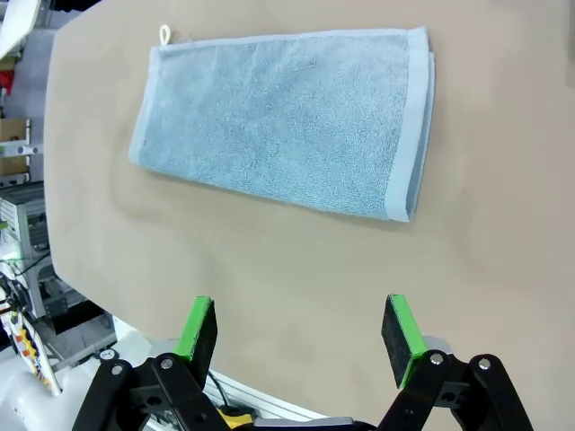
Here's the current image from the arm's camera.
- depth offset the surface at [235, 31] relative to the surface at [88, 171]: -6.9 inches.
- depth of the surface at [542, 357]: 9.2 inches.
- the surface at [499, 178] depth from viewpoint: 9.3 inches.
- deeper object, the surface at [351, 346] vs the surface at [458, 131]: The surface at [351, 346].
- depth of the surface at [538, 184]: 8.7 inches.
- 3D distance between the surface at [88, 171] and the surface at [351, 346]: 20.1 inches.
